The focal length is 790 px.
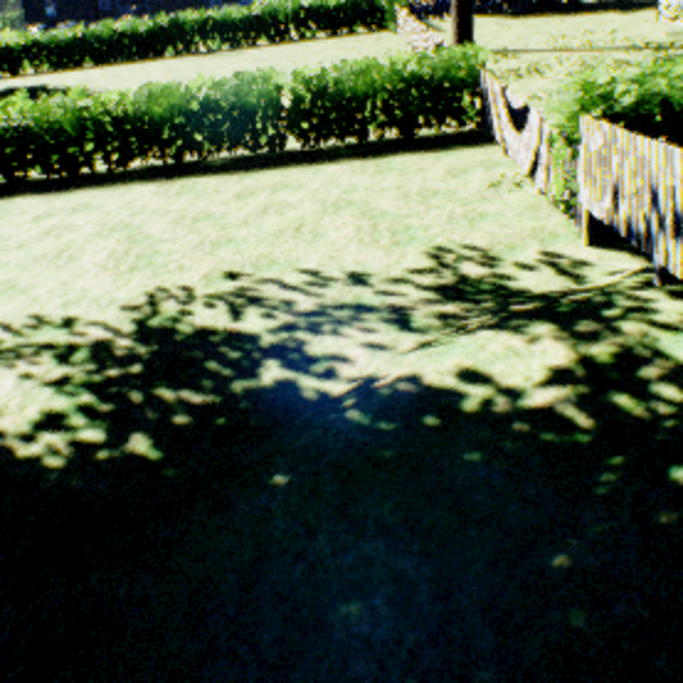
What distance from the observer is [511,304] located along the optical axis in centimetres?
917

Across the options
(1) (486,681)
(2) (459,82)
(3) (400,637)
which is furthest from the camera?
(2) (459,82)

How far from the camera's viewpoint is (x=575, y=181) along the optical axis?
10.8 m

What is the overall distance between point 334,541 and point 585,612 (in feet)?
5.52

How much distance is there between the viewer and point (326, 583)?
5288 millimetres

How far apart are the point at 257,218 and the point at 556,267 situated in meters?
5.32

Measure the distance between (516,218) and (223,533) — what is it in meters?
7.88

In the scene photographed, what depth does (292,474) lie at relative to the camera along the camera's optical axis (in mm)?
6398

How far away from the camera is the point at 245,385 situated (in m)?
8.42

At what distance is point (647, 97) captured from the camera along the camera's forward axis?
10091mm

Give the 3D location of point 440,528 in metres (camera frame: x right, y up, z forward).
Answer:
(0.63, -1.19, 5.57)

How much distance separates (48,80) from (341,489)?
36.5m

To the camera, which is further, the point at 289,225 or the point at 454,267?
the point at 289,225

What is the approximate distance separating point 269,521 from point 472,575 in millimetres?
1491

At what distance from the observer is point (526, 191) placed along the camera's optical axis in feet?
43.2

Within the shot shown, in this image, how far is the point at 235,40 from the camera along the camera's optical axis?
3972 centimetres

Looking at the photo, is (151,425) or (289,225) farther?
(289,225)

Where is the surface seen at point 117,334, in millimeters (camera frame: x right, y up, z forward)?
(-2827, 111, 9814)

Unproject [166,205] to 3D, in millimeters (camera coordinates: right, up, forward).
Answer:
(-3357, 2599, 14656)

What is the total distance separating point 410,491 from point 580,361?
2.33 metres

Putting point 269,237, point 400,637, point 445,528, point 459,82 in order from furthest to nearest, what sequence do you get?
1. point 459,82
2. point 269,237
3. point 445,528
4. point 400,637

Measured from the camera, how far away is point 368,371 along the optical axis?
27.7 feet

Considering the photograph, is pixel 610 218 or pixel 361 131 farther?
pixel 361 131
